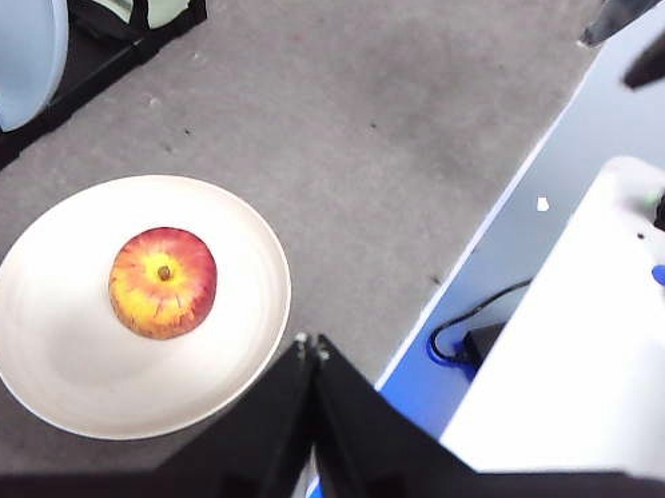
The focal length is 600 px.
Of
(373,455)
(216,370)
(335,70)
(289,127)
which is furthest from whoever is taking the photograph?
(335,70)

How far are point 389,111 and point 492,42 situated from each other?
14.9 centimetres

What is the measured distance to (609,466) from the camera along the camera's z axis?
404 millimetres

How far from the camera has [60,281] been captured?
43.6 cm

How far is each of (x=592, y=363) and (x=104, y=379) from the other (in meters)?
0.337

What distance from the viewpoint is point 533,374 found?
43.1 centimetres

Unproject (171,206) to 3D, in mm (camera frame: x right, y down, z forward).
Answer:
(-126, -33, 468)

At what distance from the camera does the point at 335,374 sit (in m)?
0.109

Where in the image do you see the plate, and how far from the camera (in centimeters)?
(50, 353), 40.9 centimeters

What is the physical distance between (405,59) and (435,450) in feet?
1.806

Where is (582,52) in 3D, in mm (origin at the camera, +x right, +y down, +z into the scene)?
(250, -197, 614)

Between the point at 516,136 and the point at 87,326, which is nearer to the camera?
the point at 87,326

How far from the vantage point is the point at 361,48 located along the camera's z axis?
59.3 centimetres

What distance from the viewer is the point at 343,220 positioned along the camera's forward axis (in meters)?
0.487

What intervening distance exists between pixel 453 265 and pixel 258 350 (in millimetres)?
165

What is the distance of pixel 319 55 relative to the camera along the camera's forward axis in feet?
1.915

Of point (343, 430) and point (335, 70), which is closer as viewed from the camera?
point (343, 430)

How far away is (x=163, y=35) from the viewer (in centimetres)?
56.3

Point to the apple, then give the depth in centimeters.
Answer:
(163, 282), 39.7 centimeters
